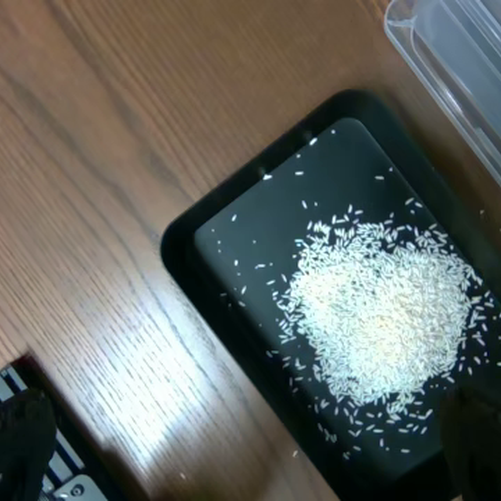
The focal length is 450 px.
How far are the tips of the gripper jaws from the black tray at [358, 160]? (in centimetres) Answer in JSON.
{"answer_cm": 28.1}
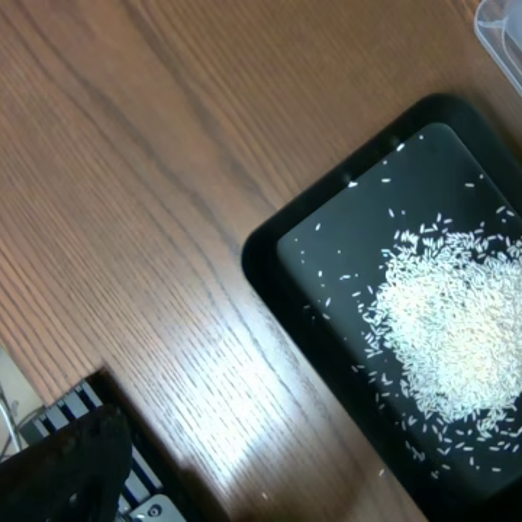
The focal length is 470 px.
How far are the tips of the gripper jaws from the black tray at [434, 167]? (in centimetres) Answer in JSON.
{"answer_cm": 27.9}
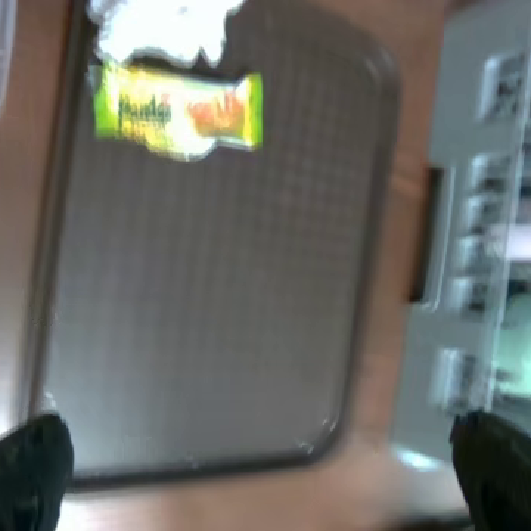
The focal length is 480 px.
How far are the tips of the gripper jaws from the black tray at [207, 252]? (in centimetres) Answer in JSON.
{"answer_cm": 30.3}
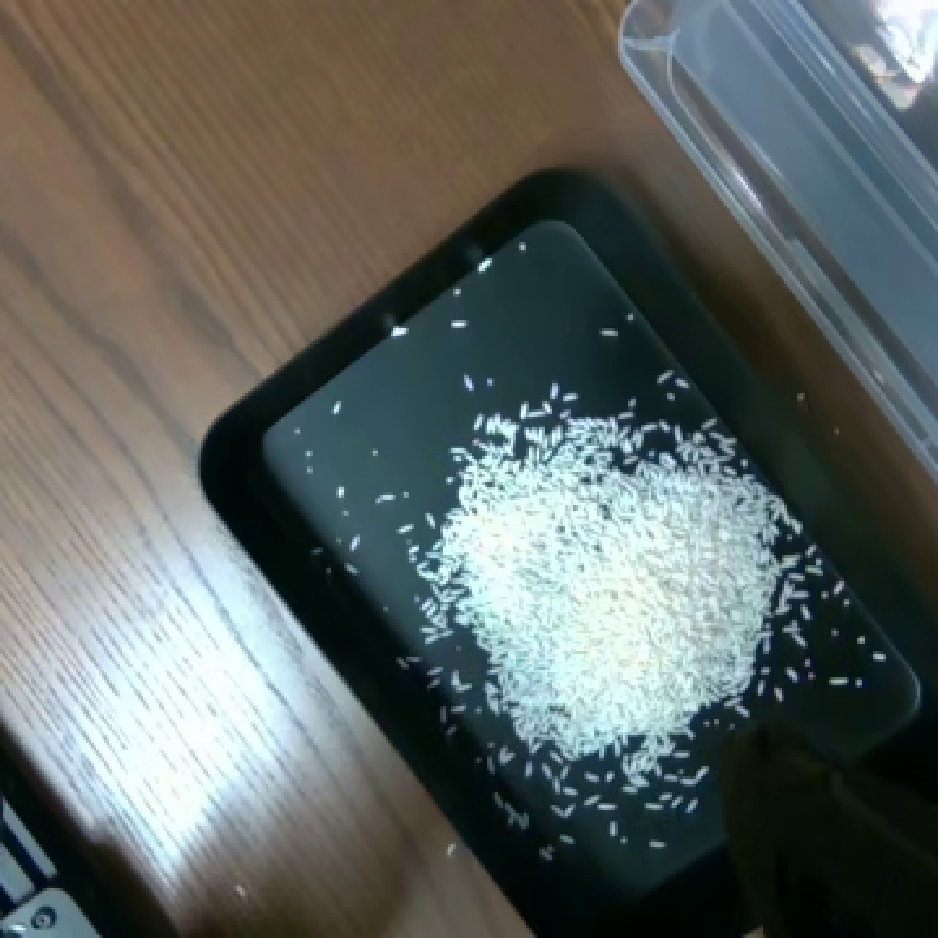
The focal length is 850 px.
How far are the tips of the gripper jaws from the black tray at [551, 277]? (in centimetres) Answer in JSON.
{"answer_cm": 28.3}
